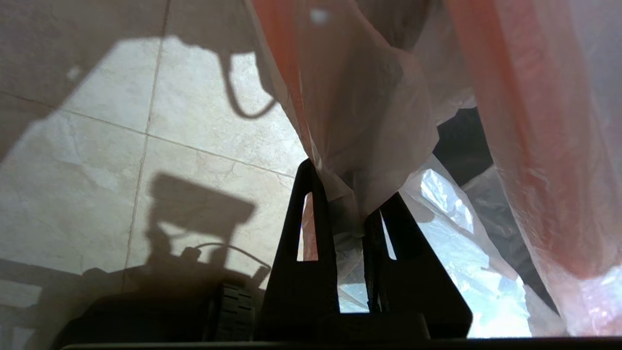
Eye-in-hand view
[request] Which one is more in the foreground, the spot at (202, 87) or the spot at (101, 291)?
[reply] The spot at (202, 87)
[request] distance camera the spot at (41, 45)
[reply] 33.8 centimeters
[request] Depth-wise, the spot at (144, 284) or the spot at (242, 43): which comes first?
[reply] The spot at (242, 43)
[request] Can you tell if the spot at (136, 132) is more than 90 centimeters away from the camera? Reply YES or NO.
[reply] NO
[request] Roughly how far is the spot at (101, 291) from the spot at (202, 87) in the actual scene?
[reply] 43.5 centimeters
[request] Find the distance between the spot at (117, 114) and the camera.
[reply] 38.7 centimeters
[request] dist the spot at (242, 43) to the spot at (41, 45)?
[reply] 21.4 centimeters
